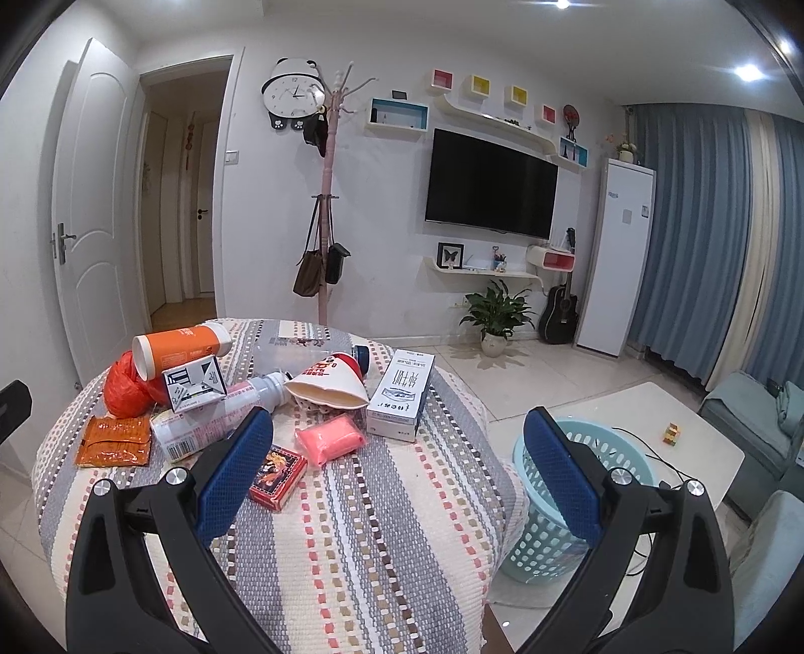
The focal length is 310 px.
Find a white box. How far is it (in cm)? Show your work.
Position in the image: (402, 398)
Edges: (376, 388), (425, 400)
Apparent span = √((425 − 376)² + (400 − 388)²) = 50 px
Real span ≈ 5.6 cm
Distance from the camera = focal length × real span / apparent span = 310 × 5.6 / 50 = 34.7 cm
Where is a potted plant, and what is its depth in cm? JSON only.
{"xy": [495, 317], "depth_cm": 201.7}
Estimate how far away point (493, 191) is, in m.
1.91
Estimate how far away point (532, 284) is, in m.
2.35
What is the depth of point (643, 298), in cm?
216.7
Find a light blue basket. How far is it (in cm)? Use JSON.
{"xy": [538, 537], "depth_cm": 34.1}
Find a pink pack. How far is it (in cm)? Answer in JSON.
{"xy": [329, 440], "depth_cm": 28.0}
